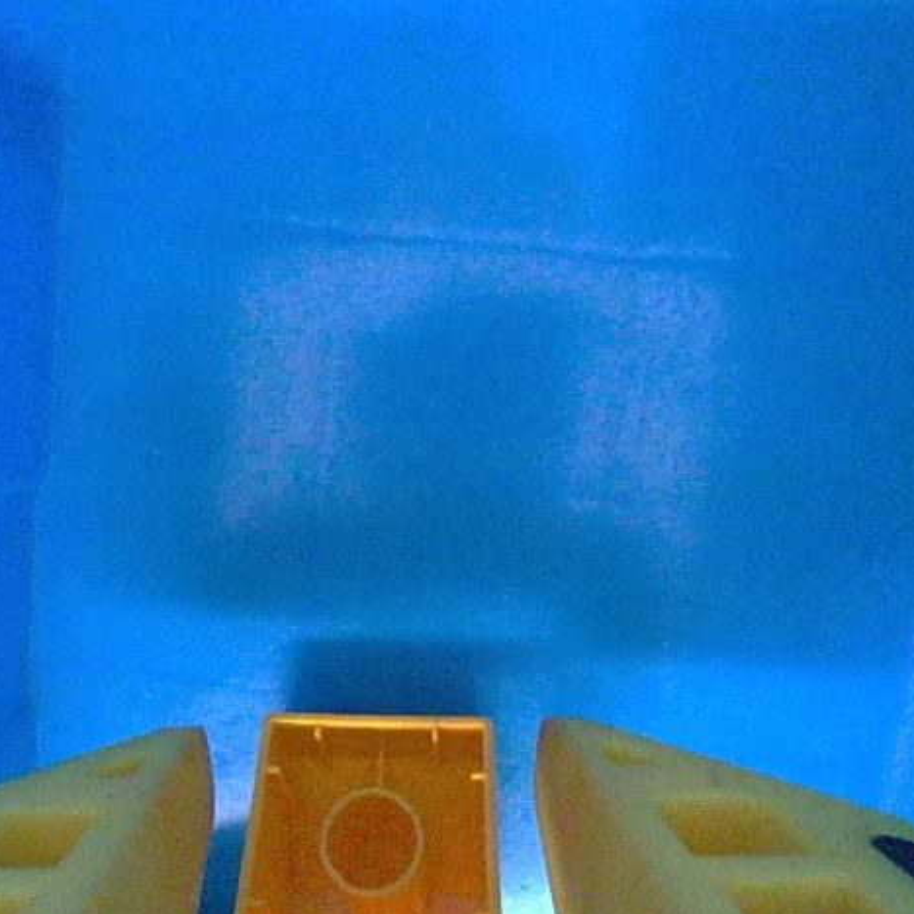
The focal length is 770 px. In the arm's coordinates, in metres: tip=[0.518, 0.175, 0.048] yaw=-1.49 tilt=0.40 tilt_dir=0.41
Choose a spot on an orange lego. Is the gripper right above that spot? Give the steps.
Orange lego: at (365, 832)
Where the gripper would land: (381, 737)
Offset right in the image ~ -0.002 m
Offset up in the image ~ -0.011 m
Image right, in the arm's axes = (cos(yaw), sin(yaw)) = (cos(-1.49), sin(-1.49)) = (0.081, -0.997)
Image up, in the arm's axes = (-sin(yaw), cos(yaw)) = (0.997, 0.081)
Move = offset right * image right + offset up * image up = -0.002 * (0.081, -0.997) + (-0.011) * (0.997, 0.081) = (-0.011, 0.001) m
New position = tip + move = (0.518, 0.175) + (-0.011, 0.001) = (0.507, 0.176) m
Length of the move = sqrt((-0.011)**2 + 0.001**2) = 0.011 m
Lined up (within 0.02 m)? 0.011 < 0.02, so yes
